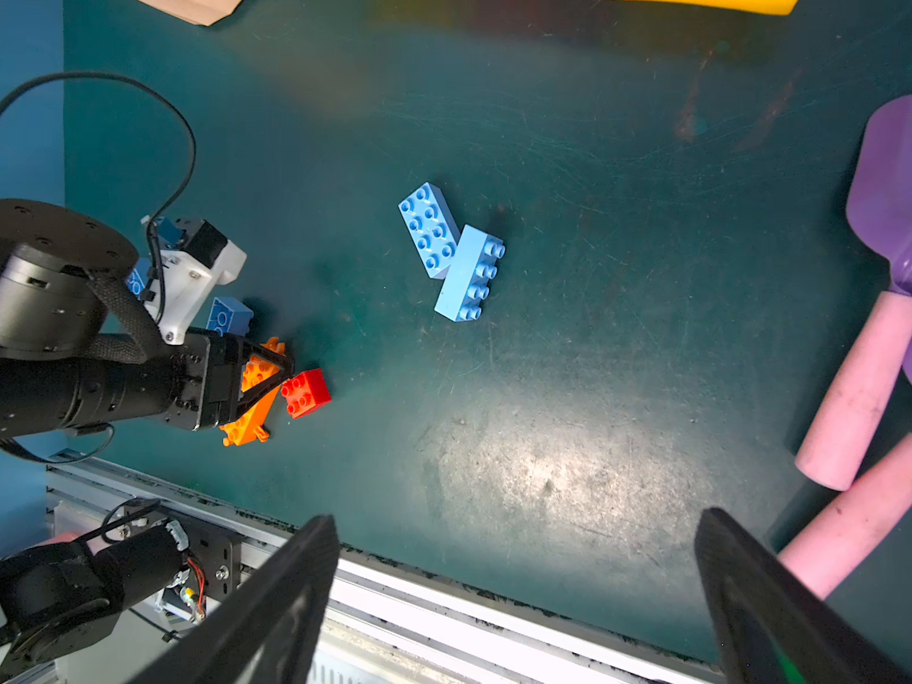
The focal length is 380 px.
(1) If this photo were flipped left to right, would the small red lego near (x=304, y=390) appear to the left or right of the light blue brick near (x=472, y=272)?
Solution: right
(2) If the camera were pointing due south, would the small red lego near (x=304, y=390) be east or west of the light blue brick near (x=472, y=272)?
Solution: east
